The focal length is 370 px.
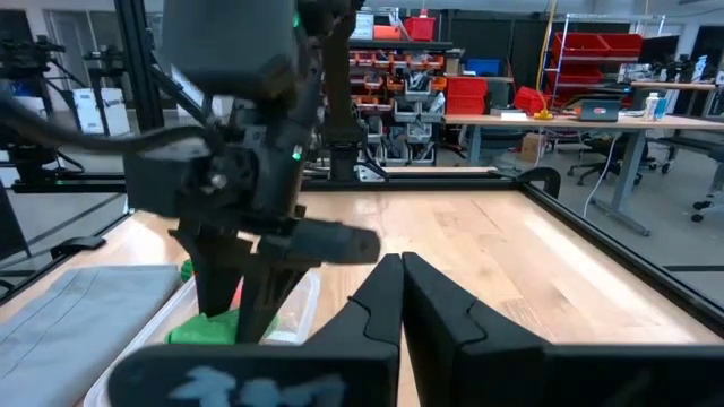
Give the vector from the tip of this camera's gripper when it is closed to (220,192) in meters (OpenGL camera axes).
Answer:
(-0.086, 0.025, -0.083)

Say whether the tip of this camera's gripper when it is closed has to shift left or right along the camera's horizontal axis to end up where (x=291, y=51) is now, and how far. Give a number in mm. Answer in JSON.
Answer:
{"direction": "left", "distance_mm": 45}

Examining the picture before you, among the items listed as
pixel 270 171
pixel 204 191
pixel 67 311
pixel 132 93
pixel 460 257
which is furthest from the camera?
pixel 132 93

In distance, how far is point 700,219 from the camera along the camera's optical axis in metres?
2.406

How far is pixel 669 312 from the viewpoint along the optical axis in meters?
0.367

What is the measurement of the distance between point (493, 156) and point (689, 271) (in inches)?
58.86

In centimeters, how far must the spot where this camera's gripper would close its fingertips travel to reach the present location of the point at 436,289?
3.1

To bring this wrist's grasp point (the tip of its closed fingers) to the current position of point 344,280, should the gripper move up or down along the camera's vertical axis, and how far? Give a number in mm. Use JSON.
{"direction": "down", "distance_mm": 69}

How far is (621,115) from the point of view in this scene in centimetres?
211.8

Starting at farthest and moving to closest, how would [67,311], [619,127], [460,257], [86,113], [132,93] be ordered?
1. [86,113]
2. [619,127]
3. [132,93]
4. [460,257]
5. [67,311]

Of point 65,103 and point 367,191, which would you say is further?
point 65,103

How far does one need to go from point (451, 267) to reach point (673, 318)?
22.0cm

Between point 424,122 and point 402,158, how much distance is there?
247 mm

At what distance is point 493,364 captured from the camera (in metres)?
0.047

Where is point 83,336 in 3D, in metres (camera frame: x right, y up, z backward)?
(-0.244, -0.115, -0.318)

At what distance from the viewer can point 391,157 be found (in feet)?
6.997

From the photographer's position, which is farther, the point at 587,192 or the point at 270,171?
the point at 587,192

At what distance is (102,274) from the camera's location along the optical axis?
15.70 inches

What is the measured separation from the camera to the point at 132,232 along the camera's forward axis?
1.754 feet

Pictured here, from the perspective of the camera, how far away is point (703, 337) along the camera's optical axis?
1.102 ft

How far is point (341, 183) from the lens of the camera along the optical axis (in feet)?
2.310

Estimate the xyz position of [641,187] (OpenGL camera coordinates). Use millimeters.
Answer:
(2291, 143, -3027)

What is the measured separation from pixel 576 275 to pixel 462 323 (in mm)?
439

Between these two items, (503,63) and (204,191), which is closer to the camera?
(204,191)

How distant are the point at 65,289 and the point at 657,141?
4.037 meters

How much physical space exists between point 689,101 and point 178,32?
148.88 inches

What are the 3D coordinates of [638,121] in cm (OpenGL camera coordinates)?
(153.0, 46.3, -204.6)
